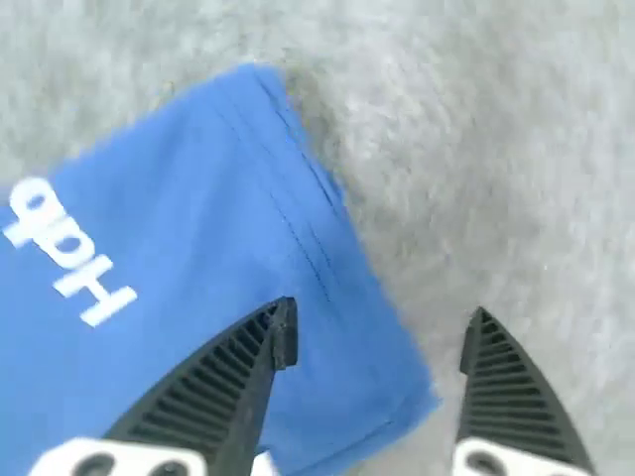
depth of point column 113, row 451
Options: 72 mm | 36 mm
72 mm

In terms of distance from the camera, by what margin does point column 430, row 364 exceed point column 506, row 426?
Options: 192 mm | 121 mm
121 mm

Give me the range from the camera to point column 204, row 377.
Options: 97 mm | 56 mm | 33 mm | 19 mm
97 mm

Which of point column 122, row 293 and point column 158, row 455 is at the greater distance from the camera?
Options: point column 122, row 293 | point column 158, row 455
point column 122, row 293

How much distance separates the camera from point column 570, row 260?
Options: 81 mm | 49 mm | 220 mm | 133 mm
220 mm

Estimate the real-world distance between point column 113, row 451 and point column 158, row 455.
7 mm

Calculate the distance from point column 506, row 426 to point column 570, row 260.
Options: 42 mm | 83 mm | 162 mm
162 mm

